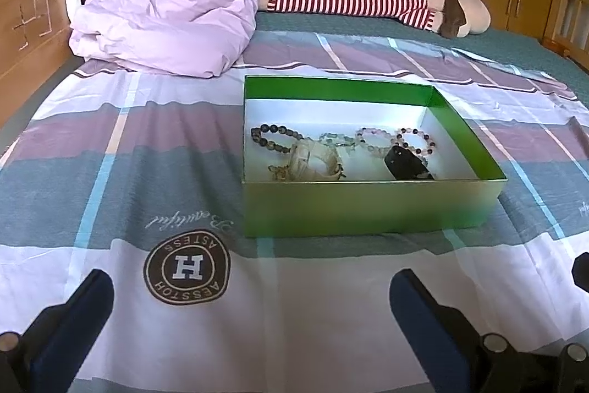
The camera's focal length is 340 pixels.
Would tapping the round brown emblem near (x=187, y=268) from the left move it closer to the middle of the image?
Yes.
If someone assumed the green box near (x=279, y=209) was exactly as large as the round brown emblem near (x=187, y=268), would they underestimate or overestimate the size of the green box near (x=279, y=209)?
Underestimate.
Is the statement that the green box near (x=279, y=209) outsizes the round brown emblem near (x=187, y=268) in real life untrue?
No.
